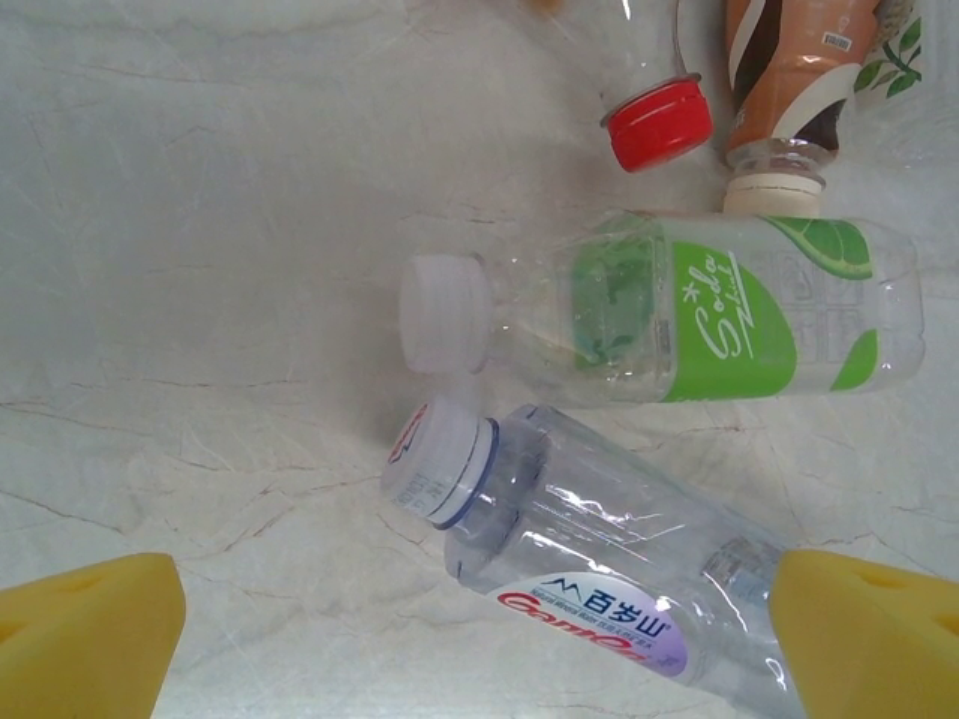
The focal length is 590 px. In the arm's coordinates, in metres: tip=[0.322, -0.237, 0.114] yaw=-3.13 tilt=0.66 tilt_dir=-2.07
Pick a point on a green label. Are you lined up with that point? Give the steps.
Green label: at (734, 336)
Going straight down, the gripper lands at: (365, 507)
Gap right in the image ≈ 0.087 m
Gap up in the image ≈ 0.048 m
Image right, in the arm's axes = (cos(yaw), sin(yaw)) = (cos(-3.13), sin(-3.13)) = (-1.000, -0.012)
Image up, in the arm's axes = (-sin(yaw), cos(yaw)) = (0.012, -1.000)
Move = gap right × image right + gap up × image up = 0.087 × (-1.000, -0.012) + 0.048 × (0.012, -1.000) = (-0.086, -0.049) m
Target = tip + move = (0.322, -0.237) + (-0.086, -0.049) = (0.236, -0.286) m
Length of the move = √((-0.086)² + (-0.049)²) = 0.099 m
Lined up (within 0.02 m)? 0.099 ≥ 0.02, so no
